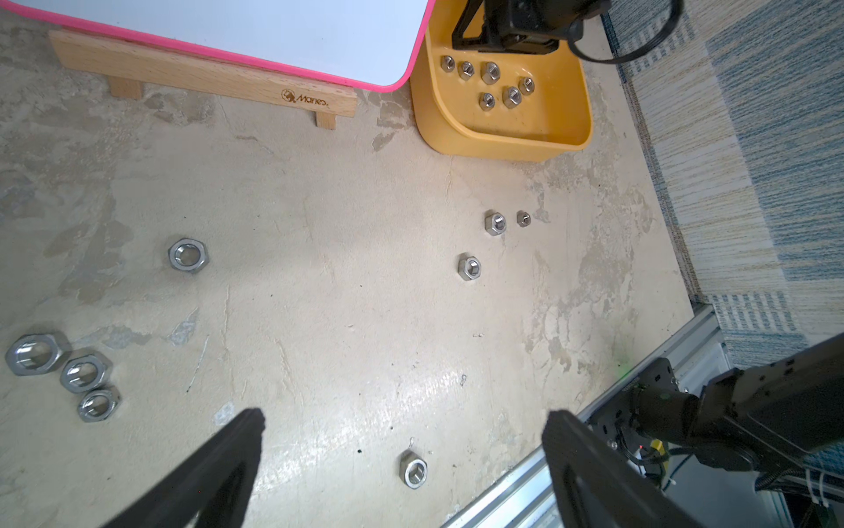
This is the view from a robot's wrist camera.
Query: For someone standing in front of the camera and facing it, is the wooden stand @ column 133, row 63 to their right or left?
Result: right
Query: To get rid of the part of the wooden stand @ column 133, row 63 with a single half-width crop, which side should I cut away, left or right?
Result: left
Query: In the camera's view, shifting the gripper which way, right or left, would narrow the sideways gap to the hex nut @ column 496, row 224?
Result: right
